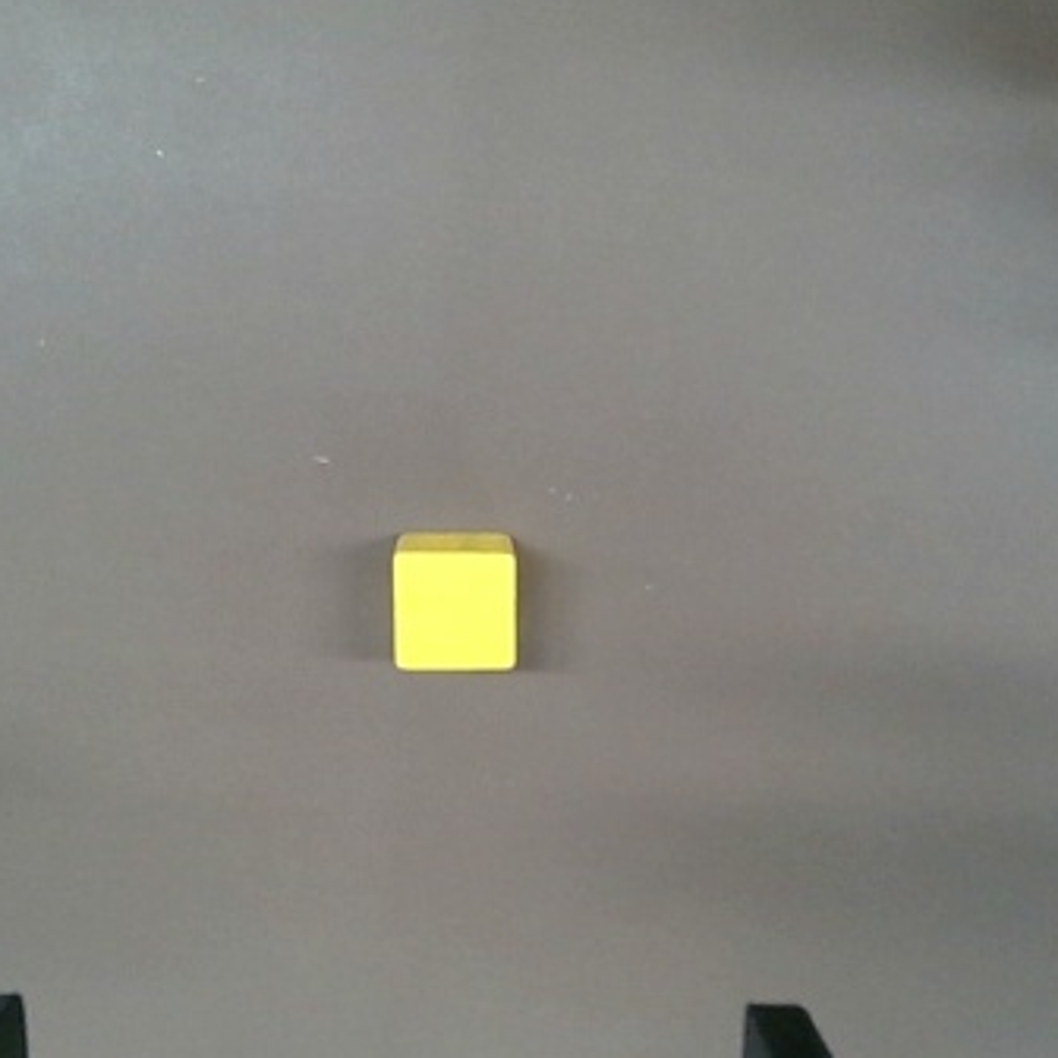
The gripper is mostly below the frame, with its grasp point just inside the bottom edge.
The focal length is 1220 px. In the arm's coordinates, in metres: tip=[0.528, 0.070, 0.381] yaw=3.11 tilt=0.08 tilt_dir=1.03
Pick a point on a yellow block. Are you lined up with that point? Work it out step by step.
Yellow block: at (451, 577)
Where the gripper would land: (473, 586)
Gap right in the image ~ -0.008 m
Gap up in the image ~ 0.004 m
Image right, in the arm's axes = (cos(yaw), sin(yaw)) = (cos(3.11), sin(3.11)) = (-1.000, 0.032)
Image up, in the arm's axes = (-sin(yaw), cos(yaw)) = (-0.032, -1.000)
Move = gap right * image right + gap up * image up = -0.008 * (-1.000, 0.032) + 0.004 * (-0.032, -1.000) = (0.008, -0.004) m
Goal = tip + move = (0.528, 0.070) + (0.008, -0.004) = (0.536, 0.066) m
Length of the move = sqrt(0.008**2 + (-0.004)**2) = 0.009 m
Lined up (within 0.02 m)? 0.009 < 0.02, so yes
